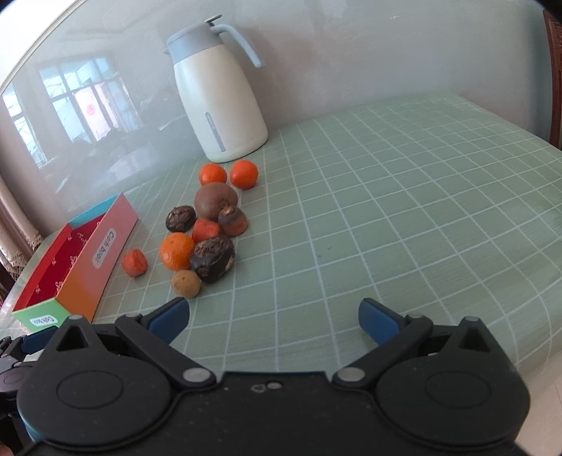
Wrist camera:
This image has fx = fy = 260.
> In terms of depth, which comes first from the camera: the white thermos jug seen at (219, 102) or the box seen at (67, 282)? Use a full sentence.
Of the box seen at (67, 282) and the white thermos jug seen at (219, 102), the one nearer the lens is the box.
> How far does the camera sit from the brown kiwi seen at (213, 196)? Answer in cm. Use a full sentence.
Along the camera's viewing axis, the brown kiwi seen at (213, 196) is 28.9 cm out.
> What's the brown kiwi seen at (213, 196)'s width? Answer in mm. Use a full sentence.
The brown kiwi seen at (213, 196) measures 50 mm across.
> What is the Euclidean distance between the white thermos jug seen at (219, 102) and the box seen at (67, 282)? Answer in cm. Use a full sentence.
Measured point to point, the white thermos jug seen at (219, 102) and the box seen at (67, 282) are 35.5 cm apart.
